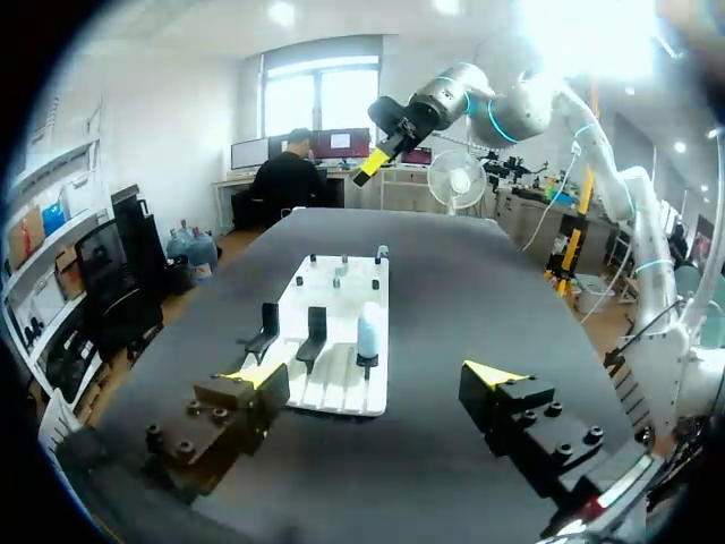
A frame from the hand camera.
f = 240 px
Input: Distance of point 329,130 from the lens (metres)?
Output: 2.130
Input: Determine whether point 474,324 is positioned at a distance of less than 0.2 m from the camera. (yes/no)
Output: no
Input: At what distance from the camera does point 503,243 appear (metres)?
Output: 0.559
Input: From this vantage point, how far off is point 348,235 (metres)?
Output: 0.562
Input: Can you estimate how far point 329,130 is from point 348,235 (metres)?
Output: 2.158
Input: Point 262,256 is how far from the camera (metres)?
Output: 0.465
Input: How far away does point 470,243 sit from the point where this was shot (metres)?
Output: 0.542
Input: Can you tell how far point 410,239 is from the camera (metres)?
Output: 0.546
